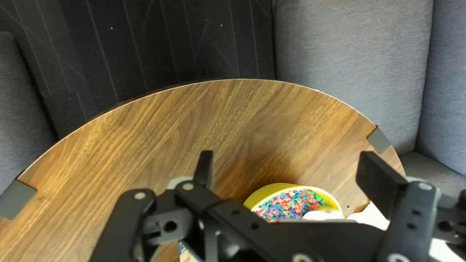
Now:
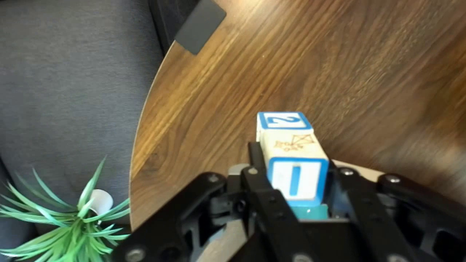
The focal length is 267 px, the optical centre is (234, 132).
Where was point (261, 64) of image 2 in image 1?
[74, 219]
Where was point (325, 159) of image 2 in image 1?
moved
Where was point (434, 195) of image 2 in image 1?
on the gripper
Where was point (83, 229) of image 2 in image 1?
out of view
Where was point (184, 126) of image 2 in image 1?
out of view
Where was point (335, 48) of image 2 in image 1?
hidden
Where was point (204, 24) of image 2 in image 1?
[18, 199]
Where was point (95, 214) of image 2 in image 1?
out of view
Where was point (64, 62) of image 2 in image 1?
out of view
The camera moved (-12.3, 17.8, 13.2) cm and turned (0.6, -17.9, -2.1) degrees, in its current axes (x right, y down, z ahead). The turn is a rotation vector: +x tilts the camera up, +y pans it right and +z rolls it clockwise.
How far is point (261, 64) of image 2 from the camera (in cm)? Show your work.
Match in image 1: (74, 219)
Lens distortion: small
Without the rotation = (74, 219) rotated by (-0.6, 17.9, 2.1) degrees = (169, 208)
Parallax in y = 208 − 64 = 144 px
Pixels from centre = 208 − 132 = 76 px
Depth = (focal length × move down − pixels from centre × move ahead) ÷ parallax = (267 × 17.8 − 76 × 13.2) ÷ 144 = (4752.6 − 1003.2) ÷ 144 = 3749.4 ÷ 144 = 26.0 cm
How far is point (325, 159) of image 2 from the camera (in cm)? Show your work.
Match in image 1: it moved, so can't triangulate
Depth by eye ≈ 13.0 cm
